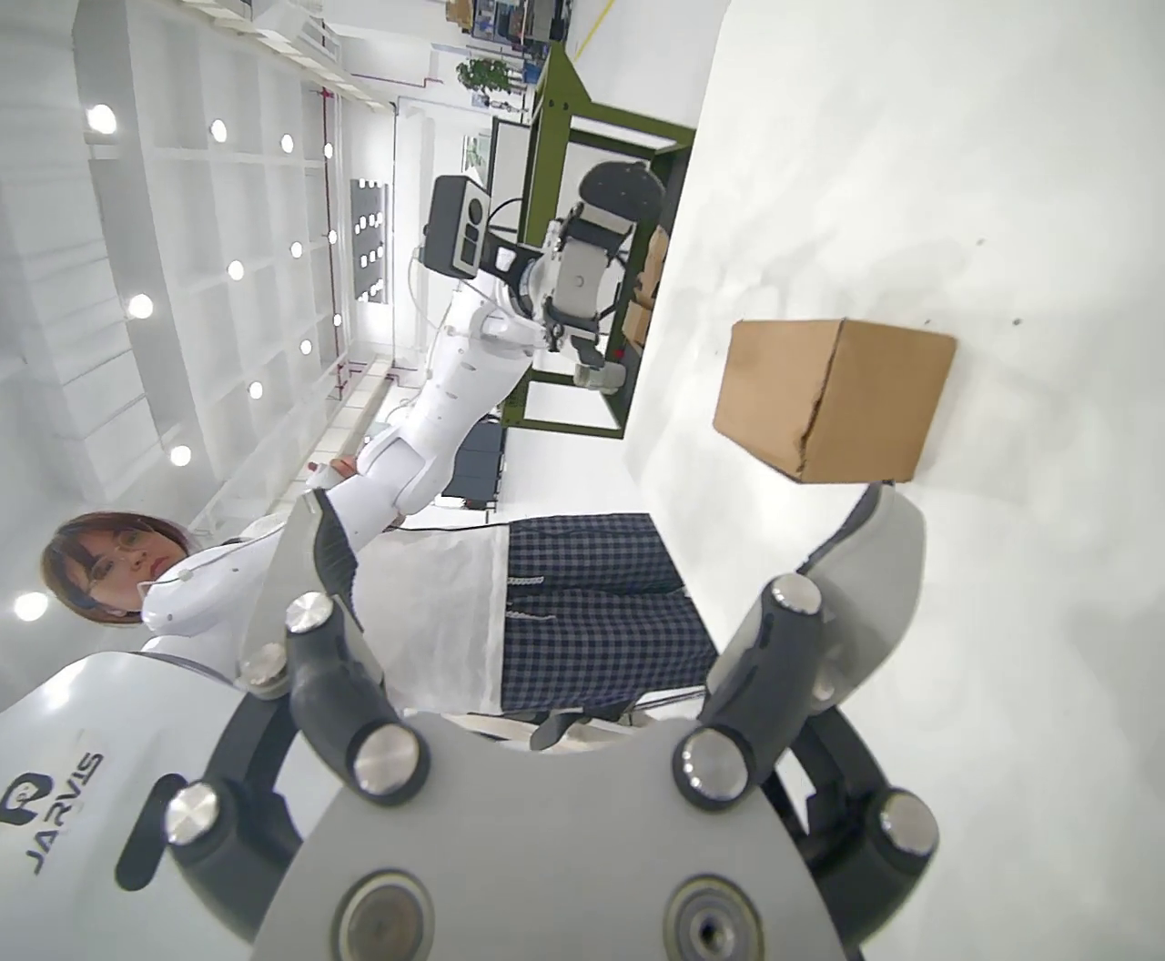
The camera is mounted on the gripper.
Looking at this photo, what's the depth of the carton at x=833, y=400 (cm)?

21.7 centimeters

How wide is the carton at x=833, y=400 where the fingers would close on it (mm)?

85 millimeters

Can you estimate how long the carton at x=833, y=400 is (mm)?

125 millimeters

